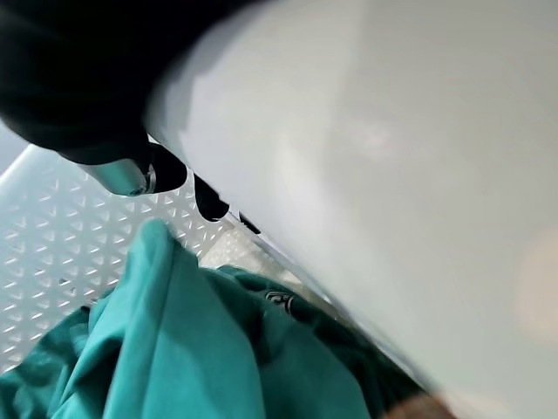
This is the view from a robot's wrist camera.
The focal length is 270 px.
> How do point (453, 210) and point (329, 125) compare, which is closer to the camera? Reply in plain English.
The closer one is point (453, 210).
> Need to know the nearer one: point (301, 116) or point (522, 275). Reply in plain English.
Closer: point (522, 275)
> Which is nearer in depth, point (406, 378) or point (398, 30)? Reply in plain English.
Point (398, 30).
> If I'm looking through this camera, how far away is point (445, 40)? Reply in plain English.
Depth: 0.029 m.
